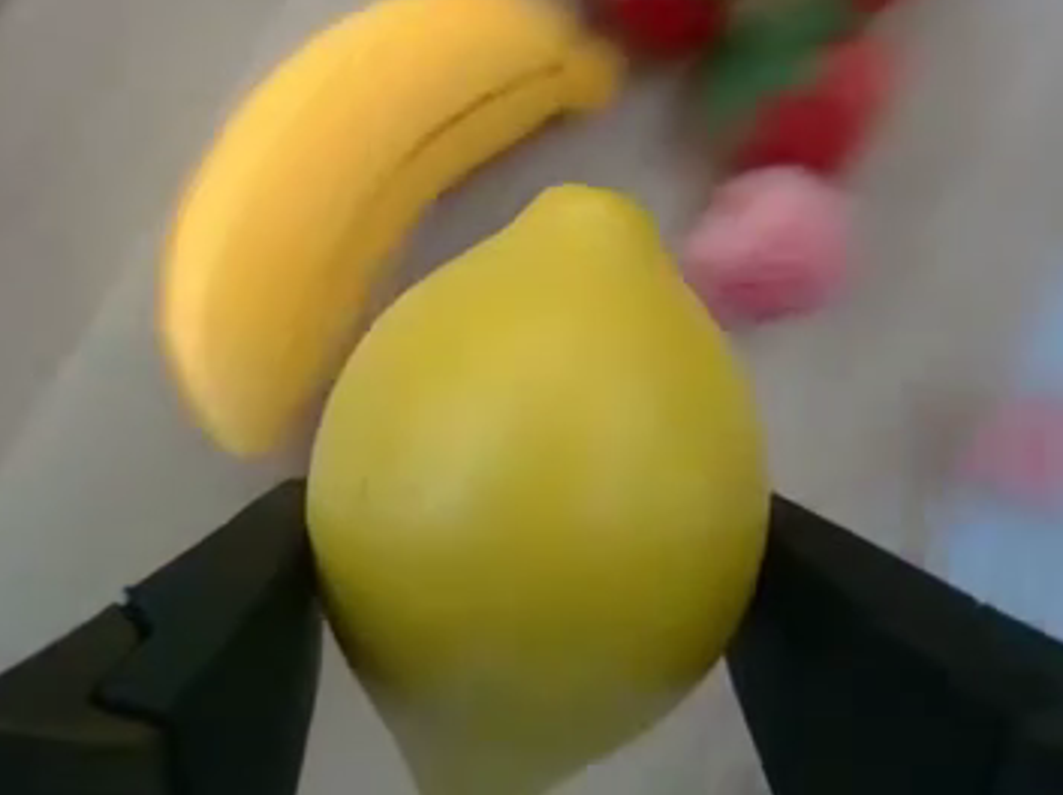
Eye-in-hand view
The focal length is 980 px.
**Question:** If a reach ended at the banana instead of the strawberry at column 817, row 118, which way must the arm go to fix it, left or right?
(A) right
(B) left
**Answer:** (A) right

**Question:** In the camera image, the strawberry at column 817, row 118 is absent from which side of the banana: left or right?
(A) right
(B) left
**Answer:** (B) left

